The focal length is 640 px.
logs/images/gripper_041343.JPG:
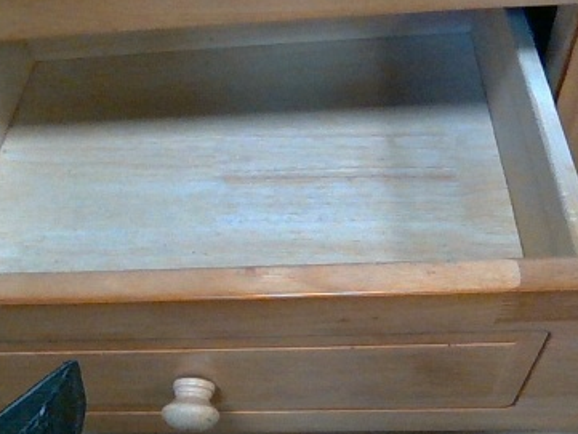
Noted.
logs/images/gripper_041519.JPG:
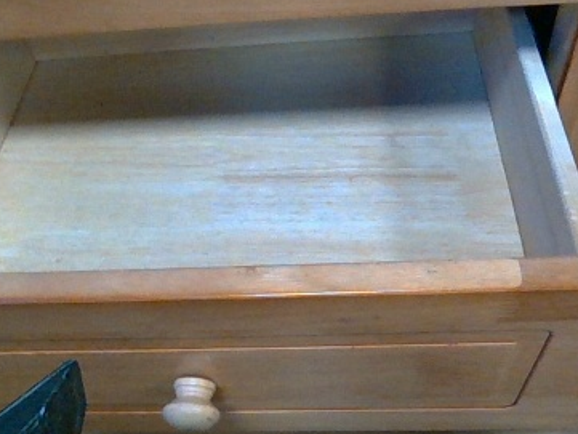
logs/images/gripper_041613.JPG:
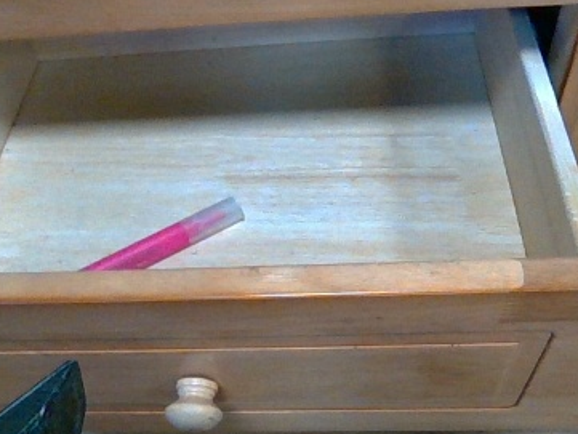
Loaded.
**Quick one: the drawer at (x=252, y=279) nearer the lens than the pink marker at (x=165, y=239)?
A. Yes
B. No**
A

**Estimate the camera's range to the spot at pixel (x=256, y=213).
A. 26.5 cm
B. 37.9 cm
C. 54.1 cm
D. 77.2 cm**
B

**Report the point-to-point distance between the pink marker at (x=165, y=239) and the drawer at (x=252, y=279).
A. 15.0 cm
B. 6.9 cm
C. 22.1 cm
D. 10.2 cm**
A

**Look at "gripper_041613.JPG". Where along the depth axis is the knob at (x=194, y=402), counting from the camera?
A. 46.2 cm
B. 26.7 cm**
B

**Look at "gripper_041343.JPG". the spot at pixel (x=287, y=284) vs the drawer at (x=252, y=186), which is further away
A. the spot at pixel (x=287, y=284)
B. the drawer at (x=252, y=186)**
B

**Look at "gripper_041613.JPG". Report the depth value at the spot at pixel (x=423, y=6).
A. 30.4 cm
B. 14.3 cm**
A

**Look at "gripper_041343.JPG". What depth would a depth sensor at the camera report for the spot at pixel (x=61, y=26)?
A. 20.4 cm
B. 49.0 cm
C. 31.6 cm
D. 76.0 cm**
C

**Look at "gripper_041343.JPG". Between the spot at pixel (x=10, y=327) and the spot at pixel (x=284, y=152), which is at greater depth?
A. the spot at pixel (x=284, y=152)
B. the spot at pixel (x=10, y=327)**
A

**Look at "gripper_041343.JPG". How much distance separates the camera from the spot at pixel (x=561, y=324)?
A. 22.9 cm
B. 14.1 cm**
A

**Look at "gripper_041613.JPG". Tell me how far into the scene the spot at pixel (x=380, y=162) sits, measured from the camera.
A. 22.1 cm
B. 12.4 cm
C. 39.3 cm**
C

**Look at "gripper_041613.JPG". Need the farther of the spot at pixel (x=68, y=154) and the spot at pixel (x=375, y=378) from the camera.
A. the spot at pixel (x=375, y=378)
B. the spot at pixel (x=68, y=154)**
B

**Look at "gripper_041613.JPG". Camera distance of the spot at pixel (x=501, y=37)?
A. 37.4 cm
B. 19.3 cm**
A

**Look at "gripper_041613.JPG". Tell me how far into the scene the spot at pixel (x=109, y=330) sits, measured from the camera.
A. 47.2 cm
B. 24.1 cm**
B

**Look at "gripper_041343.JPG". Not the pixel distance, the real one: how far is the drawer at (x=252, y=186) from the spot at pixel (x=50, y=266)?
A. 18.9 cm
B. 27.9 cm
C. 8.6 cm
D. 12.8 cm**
D

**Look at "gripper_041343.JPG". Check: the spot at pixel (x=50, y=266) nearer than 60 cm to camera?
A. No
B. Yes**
B

